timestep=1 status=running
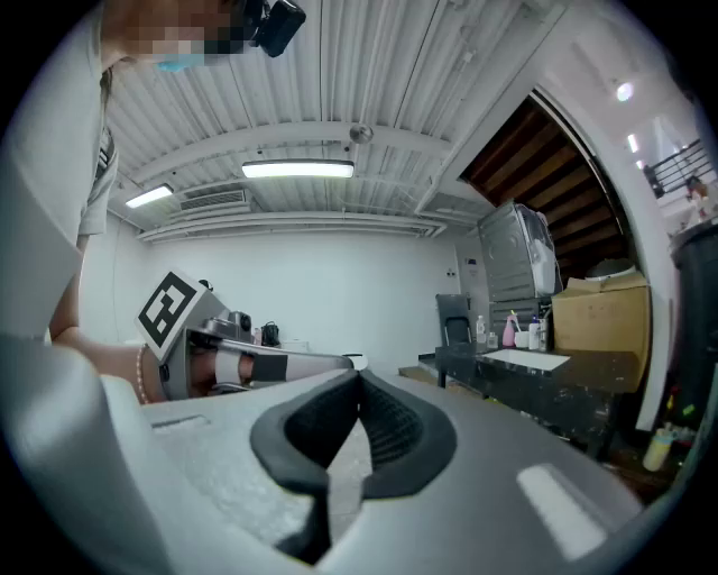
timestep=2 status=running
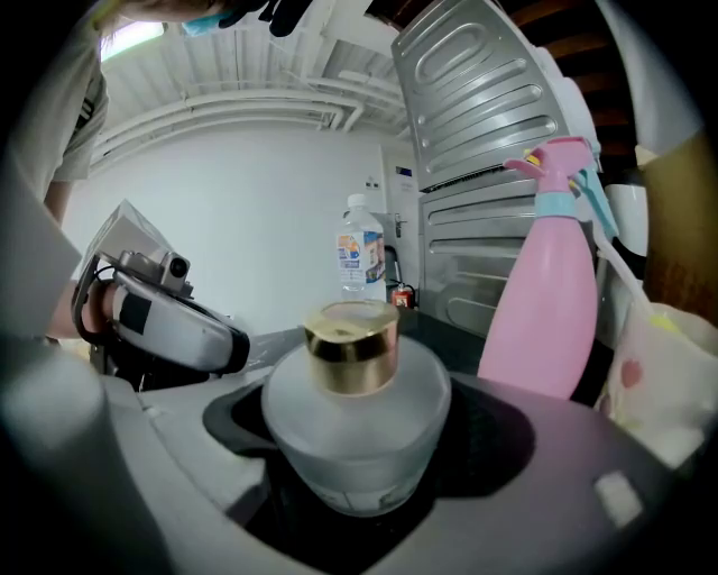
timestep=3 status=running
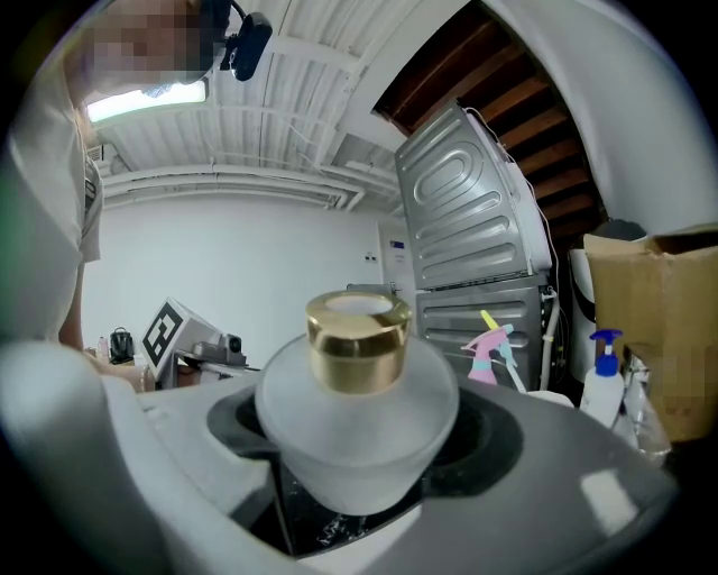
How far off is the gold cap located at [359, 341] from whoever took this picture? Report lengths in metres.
About 0.06 metres
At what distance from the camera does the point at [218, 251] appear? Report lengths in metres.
About 1.51 metres
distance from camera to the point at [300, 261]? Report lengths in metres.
About 1.95 metres
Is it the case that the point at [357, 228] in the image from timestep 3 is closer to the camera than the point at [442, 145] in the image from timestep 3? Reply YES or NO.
NO
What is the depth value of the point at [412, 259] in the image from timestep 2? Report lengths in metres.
About 2.42 metres
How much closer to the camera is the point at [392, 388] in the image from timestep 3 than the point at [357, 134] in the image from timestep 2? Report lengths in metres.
1.71 metres
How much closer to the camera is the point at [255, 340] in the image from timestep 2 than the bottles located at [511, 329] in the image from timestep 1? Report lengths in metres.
0.65 metres
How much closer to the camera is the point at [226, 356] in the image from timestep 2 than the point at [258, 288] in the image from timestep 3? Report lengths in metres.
1.61 metres
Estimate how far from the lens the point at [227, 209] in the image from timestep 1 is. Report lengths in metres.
About 2.11 metres
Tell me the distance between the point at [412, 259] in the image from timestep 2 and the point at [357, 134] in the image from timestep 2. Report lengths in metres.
About 1.90 metres
